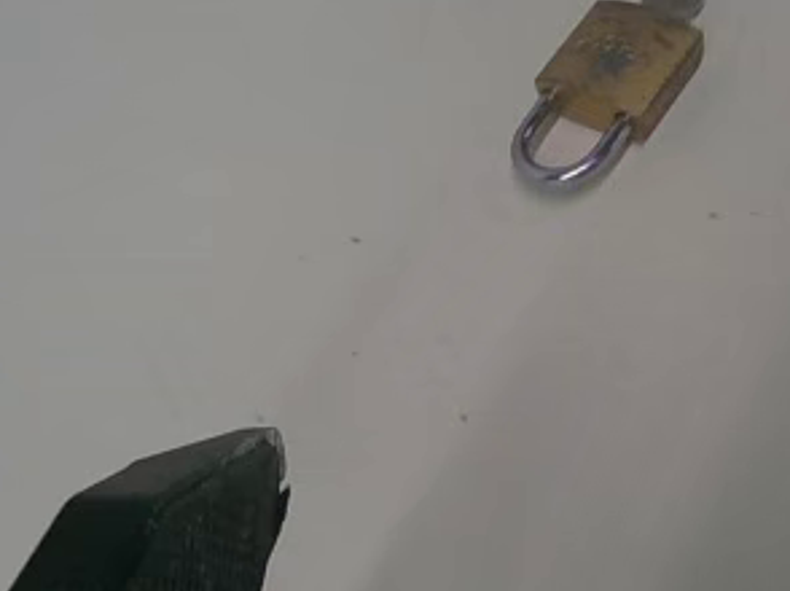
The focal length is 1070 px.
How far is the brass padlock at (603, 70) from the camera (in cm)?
20.0
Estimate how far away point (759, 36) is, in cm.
19.4
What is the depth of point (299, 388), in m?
0.18
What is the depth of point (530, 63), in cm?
20.4
